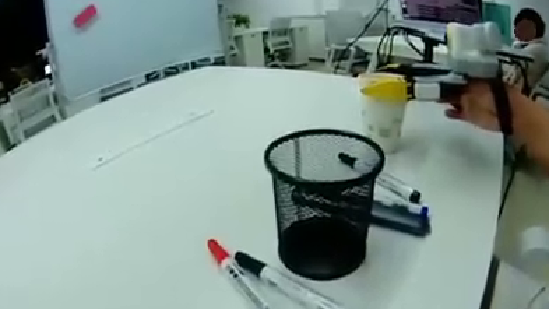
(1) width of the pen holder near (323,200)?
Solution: It's about 6.9 centimeters across.
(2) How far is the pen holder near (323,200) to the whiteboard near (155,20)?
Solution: I'd say 141.9 centimeters.
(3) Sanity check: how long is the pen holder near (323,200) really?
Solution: It's about 12.8 centimeters long.
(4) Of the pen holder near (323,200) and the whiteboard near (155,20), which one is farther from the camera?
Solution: The whiteboard.
